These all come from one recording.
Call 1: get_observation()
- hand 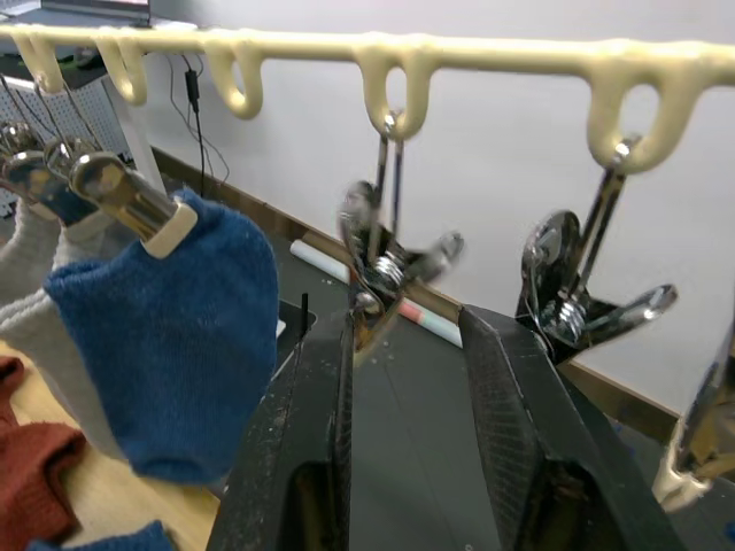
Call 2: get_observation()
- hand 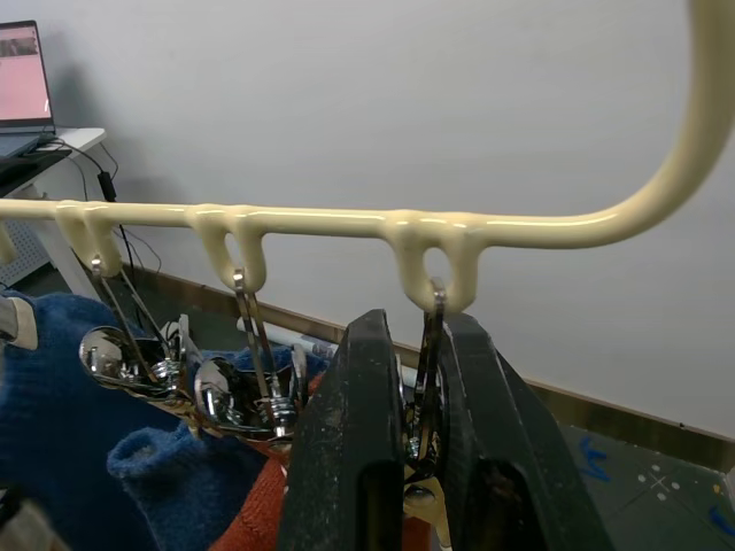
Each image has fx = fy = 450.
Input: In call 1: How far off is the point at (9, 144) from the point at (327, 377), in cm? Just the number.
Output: 15
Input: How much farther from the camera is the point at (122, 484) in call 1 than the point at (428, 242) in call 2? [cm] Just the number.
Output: 20
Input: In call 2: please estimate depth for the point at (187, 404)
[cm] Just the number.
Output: 12
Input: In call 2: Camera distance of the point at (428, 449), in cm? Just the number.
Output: 9
